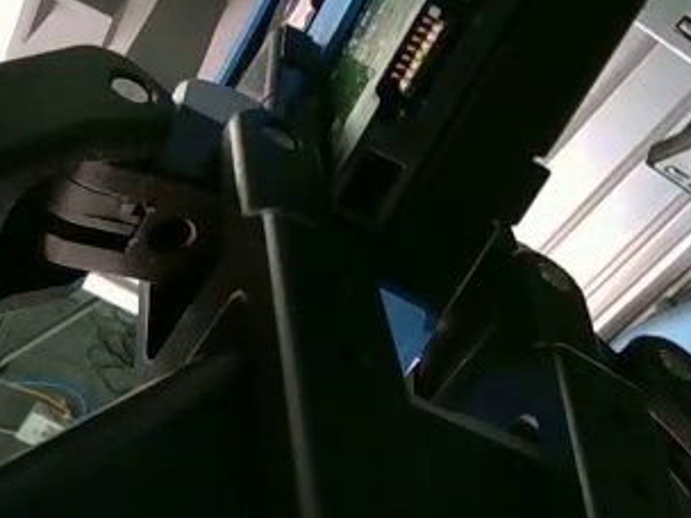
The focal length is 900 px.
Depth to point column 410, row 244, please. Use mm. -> It's roughly 124 mm from the lens.
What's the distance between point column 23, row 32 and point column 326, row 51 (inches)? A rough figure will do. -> My estimate is 12 in.
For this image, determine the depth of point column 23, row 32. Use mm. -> 402 mm from the camera.
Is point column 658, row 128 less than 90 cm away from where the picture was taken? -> yes
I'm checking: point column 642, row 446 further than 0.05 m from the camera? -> yes
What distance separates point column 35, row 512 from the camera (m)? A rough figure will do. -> Estimated at 0.07 m.
